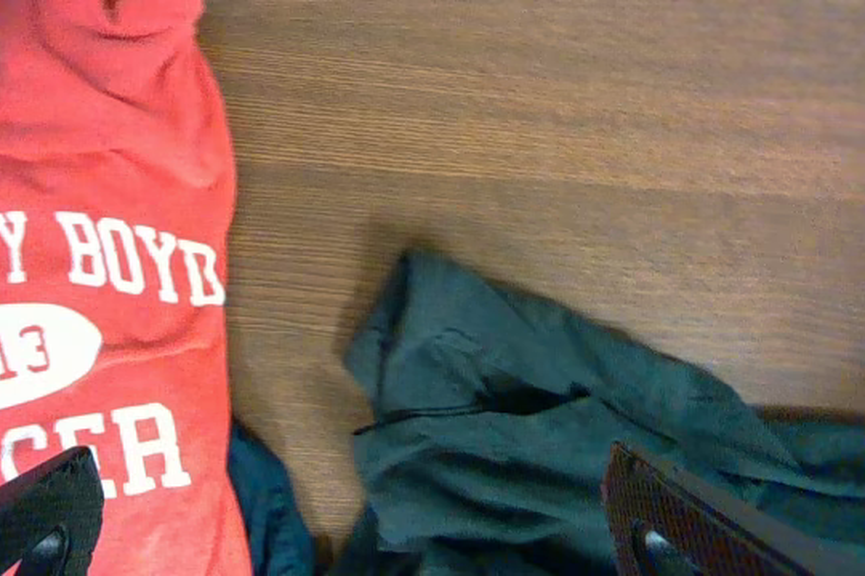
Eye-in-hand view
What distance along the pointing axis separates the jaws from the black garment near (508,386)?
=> 18.9 centimetres
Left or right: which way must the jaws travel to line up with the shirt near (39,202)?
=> Left
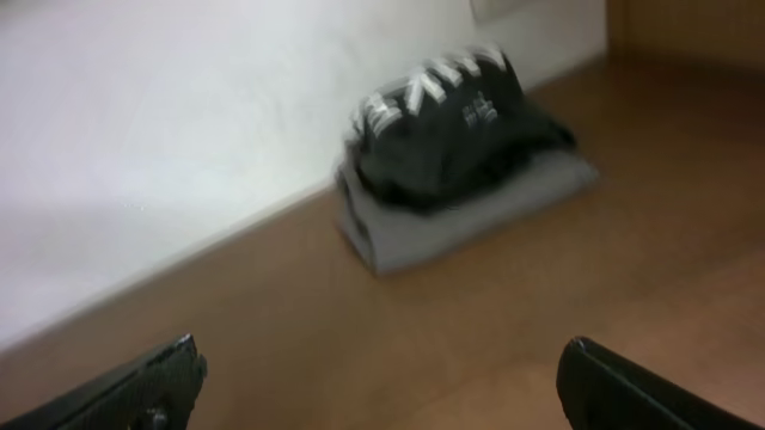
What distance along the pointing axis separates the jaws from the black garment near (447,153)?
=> 33.4 centimetres
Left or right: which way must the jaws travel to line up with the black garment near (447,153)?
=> Right
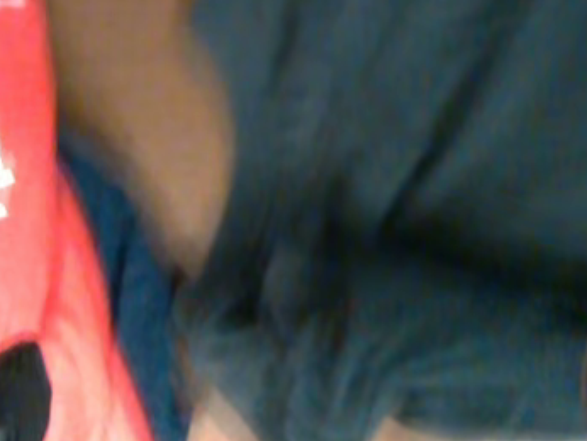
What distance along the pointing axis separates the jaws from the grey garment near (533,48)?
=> 19.8 centimetres
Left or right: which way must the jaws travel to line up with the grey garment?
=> Right
